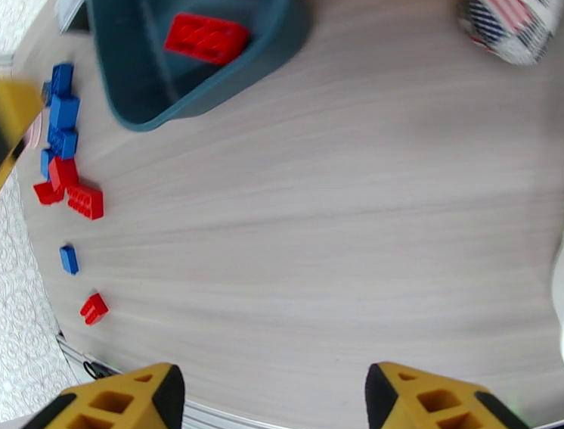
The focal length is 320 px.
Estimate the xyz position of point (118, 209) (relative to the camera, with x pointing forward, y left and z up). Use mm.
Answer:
(326, 184, 6)

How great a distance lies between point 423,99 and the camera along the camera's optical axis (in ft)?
0.568

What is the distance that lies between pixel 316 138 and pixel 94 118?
0.275 meters

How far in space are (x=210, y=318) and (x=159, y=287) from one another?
0.071 meters

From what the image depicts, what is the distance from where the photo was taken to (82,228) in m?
0.379

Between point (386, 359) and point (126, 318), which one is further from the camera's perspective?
point (126, 318)

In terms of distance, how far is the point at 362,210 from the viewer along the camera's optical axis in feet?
0.682

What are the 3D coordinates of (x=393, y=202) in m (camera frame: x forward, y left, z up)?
(0.197, -0.072, 0.008)

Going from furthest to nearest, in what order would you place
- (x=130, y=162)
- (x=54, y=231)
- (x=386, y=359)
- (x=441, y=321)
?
1. (x=54, y=231)
2. (x=130, y=162)
3. (x=386, y=359)
4. (x=441, y=321)

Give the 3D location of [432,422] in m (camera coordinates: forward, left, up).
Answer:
(0.053, -0.034, -0.046)

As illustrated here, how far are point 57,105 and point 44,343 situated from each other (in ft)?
2.005

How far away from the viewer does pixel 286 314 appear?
0.255 meters

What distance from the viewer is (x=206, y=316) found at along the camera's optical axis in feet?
0.979

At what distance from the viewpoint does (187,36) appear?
0.209 m

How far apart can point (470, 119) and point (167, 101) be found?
0.747 feet

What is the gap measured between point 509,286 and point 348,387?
16.1cm

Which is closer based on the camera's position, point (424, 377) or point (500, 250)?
point (424, 377)

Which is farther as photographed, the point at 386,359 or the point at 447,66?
the point at 386,359

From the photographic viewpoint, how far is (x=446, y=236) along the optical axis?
186 mm

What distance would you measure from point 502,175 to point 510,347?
0.130 m

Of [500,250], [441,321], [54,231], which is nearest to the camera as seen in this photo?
[500,250]

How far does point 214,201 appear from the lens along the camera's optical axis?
10.25 inches

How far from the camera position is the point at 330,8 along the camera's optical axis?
18.2cm
